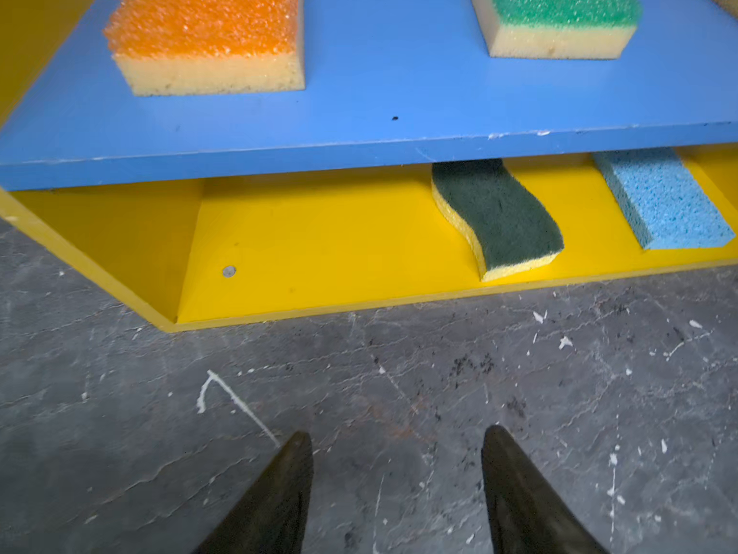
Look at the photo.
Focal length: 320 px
How far left/right must the TCP travel to sit in line with the floor sponge at column 505, row 223? Tell me briefly. -> 8.4 cm to the right.
How far to the left or right of where the gripper is pointing is the blue sponge at column 672, row 215? Tell me briefly. -> 23.5 cm to the right, roughly.
How far does the blue sponge at column 672, row 215 lie from the point of view of this shot? Tell me briefly. -> 27.5 cm or so.
Does the TCP fall short of the floor sponge at column 505, row 223 after 30 cm along its heading? -> no
